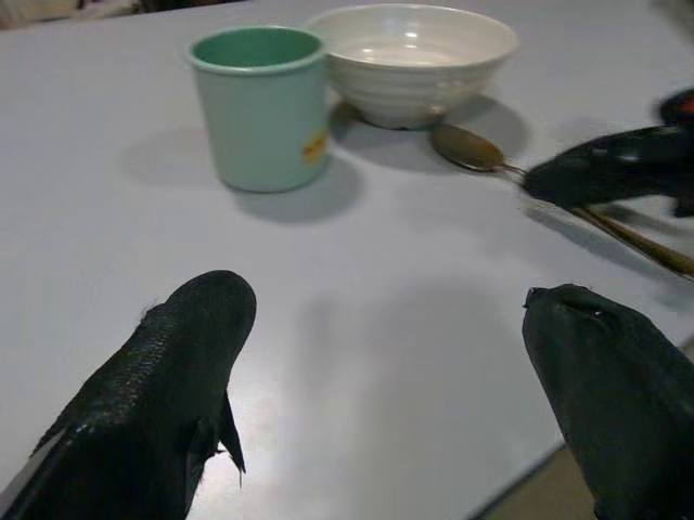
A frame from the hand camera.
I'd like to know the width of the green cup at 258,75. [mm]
77mm
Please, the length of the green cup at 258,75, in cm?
11.5cm
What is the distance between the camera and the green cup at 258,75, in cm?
24.5cm
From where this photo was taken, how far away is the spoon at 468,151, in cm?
32.8cm
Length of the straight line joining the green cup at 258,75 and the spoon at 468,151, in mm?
164mm
